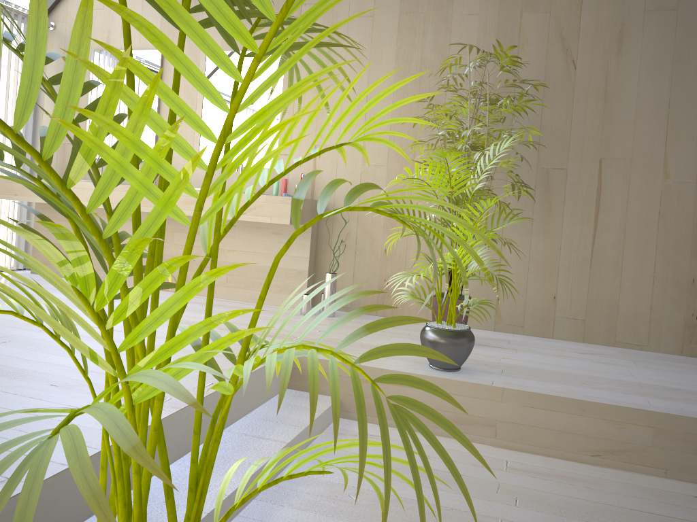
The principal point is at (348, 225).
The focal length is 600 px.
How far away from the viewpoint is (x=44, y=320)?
1.95 ft

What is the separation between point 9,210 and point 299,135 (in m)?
4.66

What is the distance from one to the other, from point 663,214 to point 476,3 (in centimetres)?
180

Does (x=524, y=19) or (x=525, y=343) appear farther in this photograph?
(x=524, y=19)

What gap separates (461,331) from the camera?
2773 mm

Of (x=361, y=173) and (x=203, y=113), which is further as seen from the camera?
(x=203, y=113)

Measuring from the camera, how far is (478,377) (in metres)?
2.76

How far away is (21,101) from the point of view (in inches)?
20.9

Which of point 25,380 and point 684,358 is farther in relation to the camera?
point 684,358

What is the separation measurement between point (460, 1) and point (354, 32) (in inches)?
29.5

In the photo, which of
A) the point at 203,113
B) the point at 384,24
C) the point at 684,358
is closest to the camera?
the point at 684,358

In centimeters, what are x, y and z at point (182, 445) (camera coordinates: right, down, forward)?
(-57, 76, 206)

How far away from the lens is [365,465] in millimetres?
2331

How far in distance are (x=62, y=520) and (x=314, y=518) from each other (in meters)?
0.74

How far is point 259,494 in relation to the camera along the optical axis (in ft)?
6.68

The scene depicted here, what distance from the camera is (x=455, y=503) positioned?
208cm

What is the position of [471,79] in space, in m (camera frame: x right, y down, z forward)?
(0.82, -0.97, 4.00)

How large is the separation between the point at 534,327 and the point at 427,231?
934 mm

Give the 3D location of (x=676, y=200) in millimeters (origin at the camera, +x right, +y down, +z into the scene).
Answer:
(1979, -150, 3639)

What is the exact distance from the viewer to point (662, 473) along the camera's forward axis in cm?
244

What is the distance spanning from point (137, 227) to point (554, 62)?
3.67 m

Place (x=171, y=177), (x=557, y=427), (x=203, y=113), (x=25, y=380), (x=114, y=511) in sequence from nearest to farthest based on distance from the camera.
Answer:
(x=171, y=177) → (x=114, y=511) → (x=25, y=380) → (x=557, y=427) → (x=203, y=113)

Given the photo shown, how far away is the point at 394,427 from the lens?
9.09 feet
